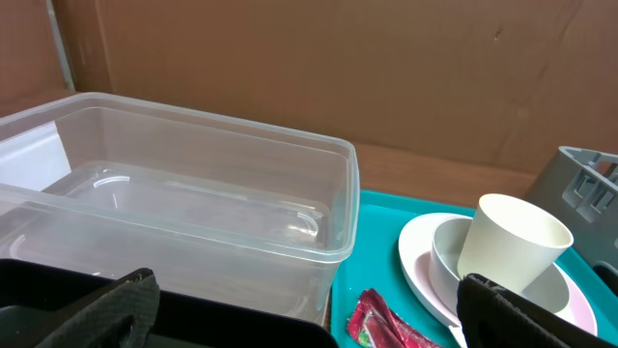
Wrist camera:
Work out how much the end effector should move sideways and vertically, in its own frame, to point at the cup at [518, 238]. Right by 6.8 inches; down by 3.5 inches.
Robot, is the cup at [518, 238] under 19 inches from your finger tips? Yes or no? Yes.
